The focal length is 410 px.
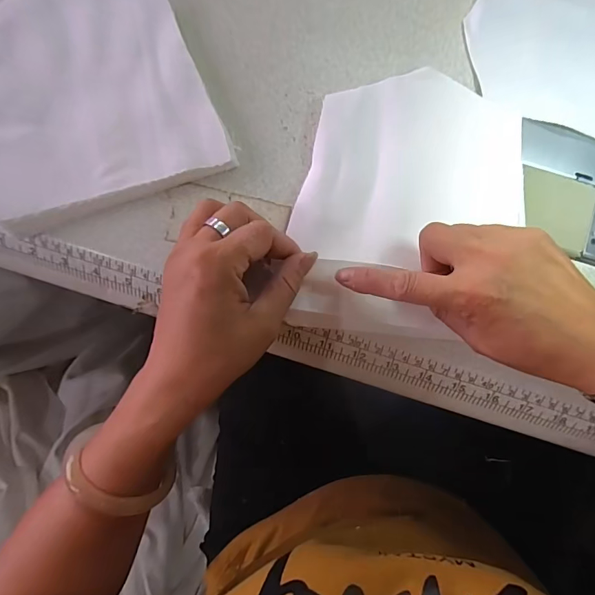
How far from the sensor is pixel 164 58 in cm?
32.7

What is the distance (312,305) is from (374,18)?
9.24 inches

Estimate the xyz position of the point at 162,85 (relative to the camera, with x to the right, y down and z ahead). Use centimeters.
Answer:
(-9.7, -15.5, 32.4)

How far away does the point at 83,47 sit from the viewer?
334 mm

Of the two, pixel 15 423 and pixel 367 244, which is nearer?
pixel 367 244

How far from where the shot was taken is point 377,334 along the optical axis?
29.1 cm

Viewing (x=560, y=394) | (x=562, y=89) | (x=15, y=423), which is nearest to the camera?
(x=560, y=394)

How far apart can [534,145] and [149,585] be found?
0.623 m

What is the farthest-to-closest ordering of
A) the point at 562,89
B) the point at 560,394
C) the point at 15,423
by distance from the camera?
1. the point at 15,423
2. the point at 562,89
3. the point at 560,394

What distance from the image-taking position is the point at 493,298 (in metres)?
0.219

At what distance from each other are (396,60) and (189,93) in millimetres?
160

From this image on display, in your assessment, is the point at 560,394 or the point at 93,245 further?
the point at 93,245

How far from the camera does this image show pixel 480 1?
0.325 metres

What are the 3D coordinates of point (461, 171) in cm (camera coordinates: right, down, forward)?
(12.0, -9.1, 29.6)

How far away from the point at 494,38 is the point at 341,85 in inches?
4.82

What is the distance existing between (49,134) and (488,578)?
0.413m

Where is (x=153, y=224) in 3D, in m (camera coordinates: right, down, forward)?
(-0.104, -0.053, 0.317)

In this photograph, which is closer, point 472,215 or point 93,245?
point 472,215

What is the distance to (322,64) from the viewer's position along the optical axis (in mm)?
330

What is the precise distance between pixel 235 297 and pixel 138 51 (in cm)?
22.0

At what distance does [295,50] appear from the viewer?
33.5cm

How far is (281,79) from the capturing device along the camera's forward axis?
33.1 centimetres

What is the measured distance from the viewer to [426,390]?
0.300m
